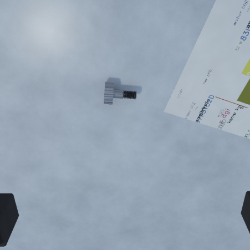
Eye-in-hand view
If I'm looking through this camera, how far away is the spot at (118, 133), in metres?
0.425
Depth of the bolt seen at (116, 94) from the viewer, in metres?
0.371
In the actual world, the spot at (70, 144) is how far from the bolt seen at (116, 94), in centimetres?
11.8
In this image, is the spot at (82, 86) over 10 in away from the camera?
Yes.
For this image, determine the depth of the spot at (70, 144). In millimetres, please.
434
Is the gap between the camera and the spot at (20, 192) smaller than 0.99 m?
Yes.
